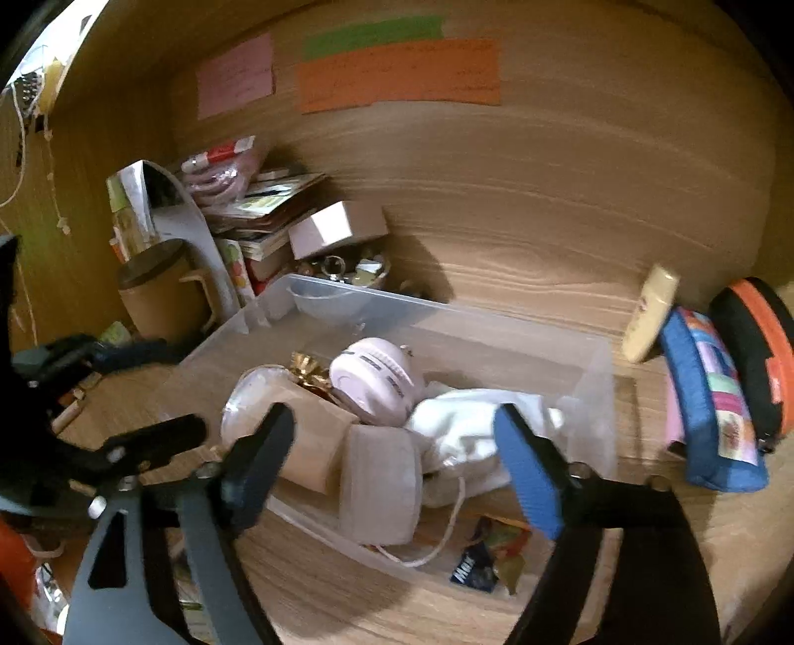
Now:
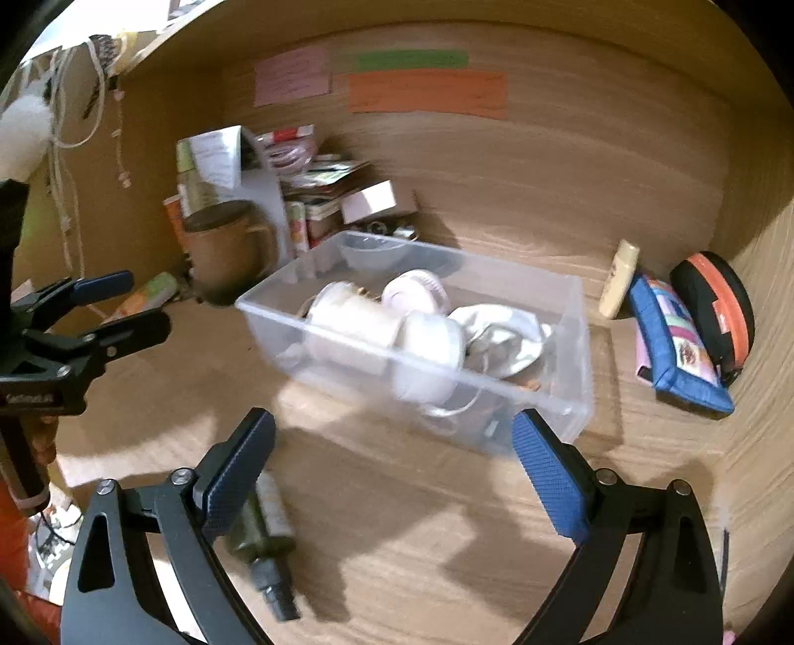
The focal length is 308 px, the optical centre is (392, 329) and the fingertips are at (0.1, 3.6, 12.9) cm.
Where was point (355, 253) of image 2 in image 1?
[305, 300]
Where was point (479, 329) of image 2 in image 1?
[453, 444]
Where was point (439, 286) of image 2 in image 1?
[402, 366]
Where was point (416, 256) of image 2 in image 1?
[379, 305]
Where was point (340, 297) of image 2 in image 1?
[263, 395]
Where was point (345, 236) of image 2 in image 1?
[290, 281]
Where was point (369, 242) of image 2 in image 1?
[319, 288]
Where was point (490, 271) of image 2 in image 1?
[481, 325]
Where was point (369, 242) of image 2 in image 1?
[319, 289]
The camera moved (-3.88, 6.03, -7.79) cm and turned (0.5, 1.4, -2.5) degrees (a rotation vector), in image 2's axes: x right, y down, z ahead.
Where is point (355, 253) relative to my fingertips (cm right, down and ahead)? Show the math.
In image 1: (305, 300)
Lens distortion: small
Without the rotation = (305, 300) rotated by (-0.5, -1.4, 2.5) degrees = (298, 299)
Parallax in x = 298 − 355 = -57 px
Pixels from centre = 298 − 392 = -94 px
Depth = (focal length × move right − pixels from centre × move ahead) ÷ parallax = (308 × (-3.88) − (-94) × (-7.79)) ÷ (-57) = (-1195.04 − 732.26) ÷ (-57) = -1927.3 ÷ (-57) = 33.8 cm
Right of the camera ≈ -4.3 cm
Down from the camera ≈ -8.6 cm
From the fingertips = (right, down, depth) − fingertips = (-4.3, -8.6, 33.8) − (0.1, 3.6, 12.9) = (-4.4, -12.2, 20.9) cm
Between the fingers? no
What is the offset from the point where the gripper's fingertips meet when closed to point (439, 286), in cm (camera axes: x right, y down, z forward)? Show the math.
In image 1: (402, 366)
Lens distortion: small
Without the rotation = (402, 366) rotated by (-0.5, -1.4, 2.5) degrees = (393, 369)
Parallax in y = 369 − 286 = 83 px
Pixels from centre = 369 − 329 = 40 px
Depth = (focal length × move down − pixels from centre × move ahead) ÷ parallax = (308 × 6.03 − 40 × (-7.79)) ÷ 83 = (1857.24 − (-311.6)) ÷ 83 = 2168.84 ÷ 83 = 26.1 cm
Right of the camera = (x − centre x) × depth ÷ focal length = (439 − 392) × 26.1 ÷ 308 = 4.0 cm
Down from the camera = (y − centre y) × depth ÷ focal length = (286 − 329) × 26.1 ÷ 308 = -3.6 cm
From the fingertips = (right, down, depth) − fingertips = (4.0, -3.6, 26.1) − (0.1, 3.6, 12.9) = (3.9, -7.2, 13.2) cm
Between the fingers? no
